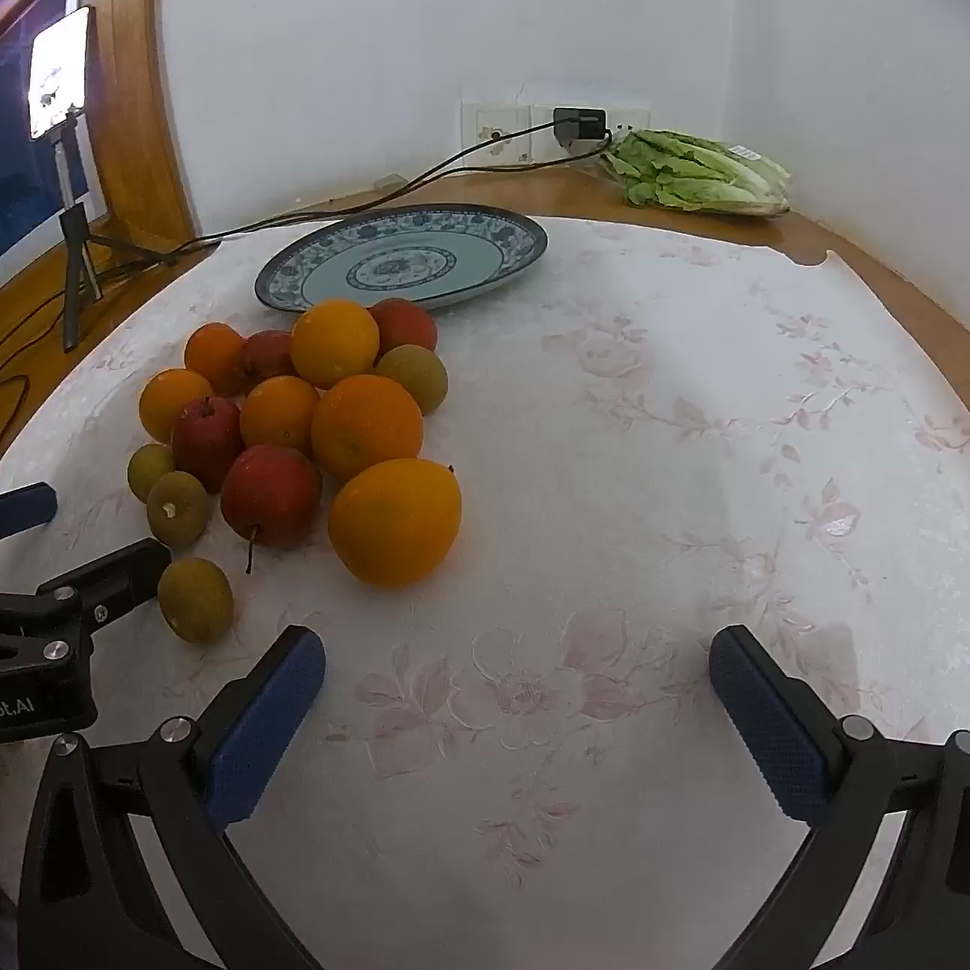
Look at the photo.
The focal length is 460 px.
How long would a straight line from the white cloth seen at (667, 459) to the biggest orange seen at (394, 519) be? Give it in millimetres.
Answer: About 95mm
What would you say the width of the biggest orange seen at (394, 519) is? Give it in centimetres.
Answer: About 3.6cm
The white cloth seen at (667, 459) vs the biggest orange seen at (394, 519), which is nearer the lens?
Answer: The biggest orange
